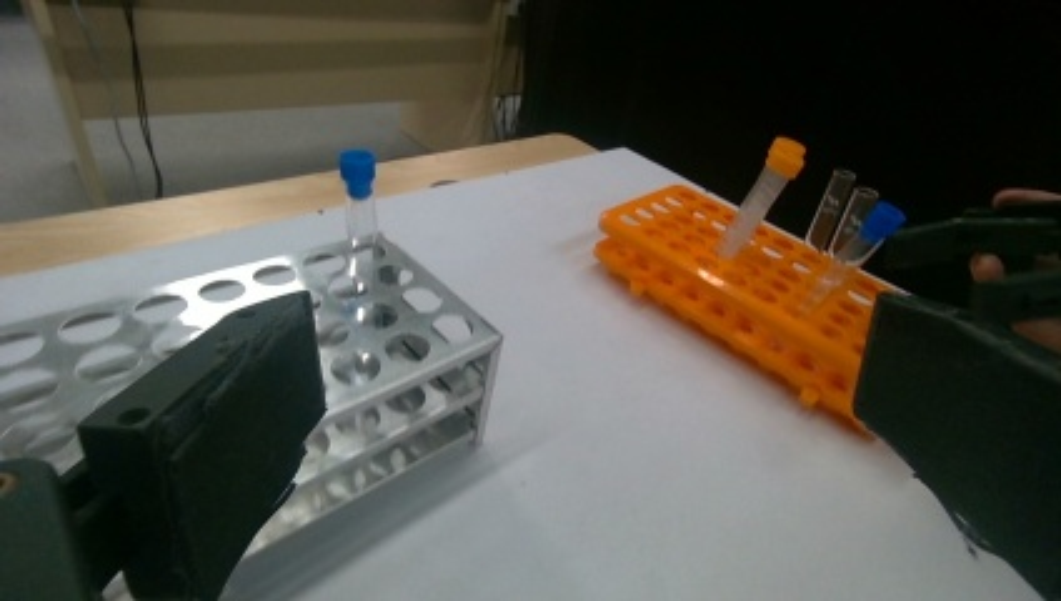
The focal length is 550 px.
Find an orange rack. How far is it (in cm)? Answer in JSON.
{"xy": [739, 296], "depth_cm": 35.8}
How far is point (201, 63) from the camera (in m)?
1.318
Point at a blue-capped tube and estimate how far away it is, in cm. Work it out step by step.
Location: (356, 159)
Endpoints: (357, 150), (363, 291)
Size in the image = √((363 - 357)² + (291 - 150)²) = 141 px
Actual size ≈ 6.4 cm
Depth = focal length · actual size / size in the image = 550 · 6.4 / 141 = 25.0 cm
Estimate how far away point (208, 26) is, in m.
1.284
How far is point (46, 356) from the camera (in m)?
0.190
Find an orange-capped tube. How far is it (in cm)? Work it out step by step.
Location: (786, 154)
Endpoints: (732, 256), (794, 142)
Size in the image = √((794 - 732)² + (256 - 142)²) = 130 px
Actual size ≈ 8.4 cm
Depth = focal length · actual size / size in the image = 550 · 8.4 / 130 = 35.5 cm
